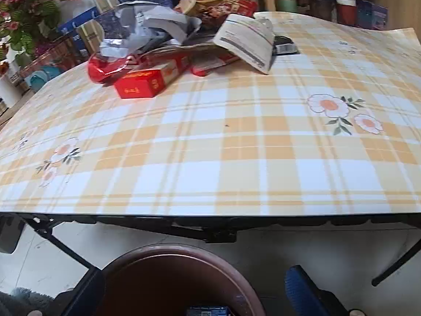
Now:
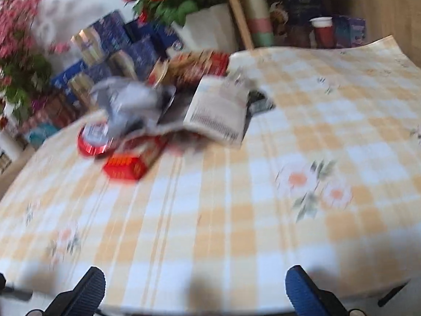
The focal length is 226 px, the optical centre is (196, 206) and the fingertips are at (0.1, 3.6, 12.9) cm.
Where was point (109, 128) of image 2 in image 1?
[130, 42]
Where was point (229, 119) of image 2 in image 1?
[258, 49]
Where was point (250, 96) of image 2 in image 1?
[277, 39]
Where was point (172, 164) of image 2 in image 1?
[193, 82]
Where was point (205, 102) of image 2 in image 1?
[235, 29]
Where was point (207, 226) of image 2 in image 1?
[236, 131]
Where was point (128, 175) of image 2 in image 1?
[143, 90]
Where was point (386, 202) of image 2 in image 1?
[414, 141]
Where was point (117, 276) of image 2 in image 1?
[123, 180]
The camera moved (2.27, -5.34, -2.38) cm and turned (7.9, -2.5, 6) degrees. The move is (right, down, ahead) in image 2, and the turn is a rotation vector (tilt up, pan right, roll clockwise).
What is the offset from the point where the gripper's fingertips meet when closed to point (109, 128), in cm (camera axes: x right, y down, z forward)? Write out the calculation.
Match in image 1: (130, 42)
Lens distortion: too large to triangulate
Depth by eye ≈ 24.1 cm
Right of the camera ≈ -10.2 cm
Down from the camera ≈ -9.2 cm
From the fingertips = (right, down, depth) - fingertips = (-10.2, -9.2, 24.1) - (0.1, 3.6, 12.9) = (-10.3, -12.8, 11.2) cm
Between the fingers? no
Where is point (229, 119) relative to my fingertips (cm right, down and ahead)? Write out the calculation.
Match in image 1: (258, 49)
Lens distortion: too large to triangulate
Depth by eye ≈ 24.8 cm
Right of the camera ≈ 3.9 cm
Down from the camera ≈ -10.1 cm
From the fingertips = (right, down, depth) - fingertips = (3.9, -10.1, 24.8) - (0.1, 3.6, 12.9) = (3.8, -13.7, 11.9) cm
Between the fingers? no
